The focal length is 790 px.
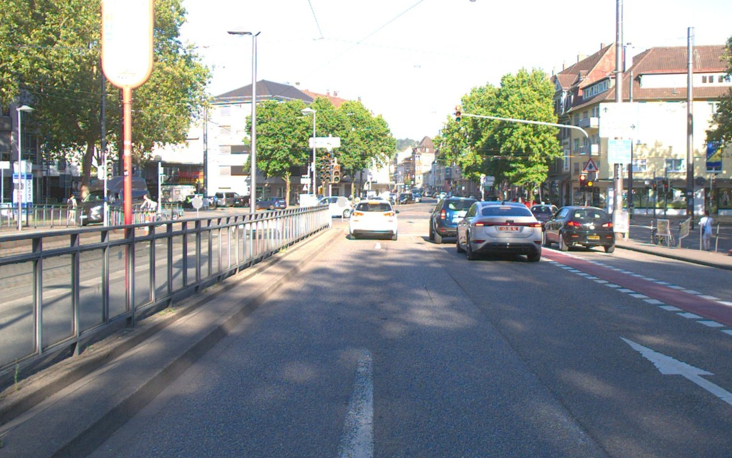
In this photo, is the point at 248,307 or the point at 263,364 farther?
the point at 248,307

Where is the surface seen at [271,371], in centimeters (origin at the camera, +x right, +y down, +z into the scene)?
(-84, 121, 709)

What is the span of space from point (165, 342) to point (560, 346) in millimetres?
4148

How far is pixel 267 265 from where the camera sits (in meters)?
15.7

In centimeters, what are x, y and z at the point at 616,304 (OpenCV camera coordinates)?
(383, 110, 1191)

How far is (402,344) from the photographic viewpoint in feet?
27.5

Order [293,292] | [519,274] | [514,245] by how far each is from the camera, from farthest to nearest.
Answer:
[514,245], [519,274], [293,292]

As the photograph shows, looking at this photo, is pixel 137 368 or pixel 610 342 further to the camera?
pixel 610 342

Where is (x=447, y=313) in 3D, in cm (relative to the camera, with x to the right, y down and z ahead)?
(111, 110, 1074)

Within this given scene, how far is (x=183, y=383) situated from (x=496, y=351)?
3227 mm

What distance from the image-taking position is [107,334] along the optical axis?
7371 mm

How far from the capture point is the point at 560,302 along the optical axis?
12106mm

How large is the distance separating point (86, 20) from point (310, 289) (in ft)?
111

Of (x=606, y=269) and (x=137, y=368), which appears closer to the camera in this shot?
(x=137, y=368)

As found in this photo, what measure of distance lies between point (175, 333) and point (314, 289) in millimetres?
5229

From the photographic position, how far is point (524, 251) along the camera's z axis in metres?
19.9

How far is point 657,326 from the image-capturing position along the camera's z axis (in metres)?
9.95

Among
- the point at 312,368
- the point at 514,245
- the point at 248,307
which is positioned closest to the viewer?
the point at 312,368

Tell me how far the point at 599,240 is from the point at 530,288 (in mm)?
11338

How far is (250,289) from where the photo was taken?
1187 cm

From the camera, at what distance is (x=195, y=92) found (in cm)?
6777

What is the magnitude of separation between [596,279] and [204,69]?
57725 millimetres

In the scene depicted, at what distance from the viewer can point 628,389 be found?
6.57m
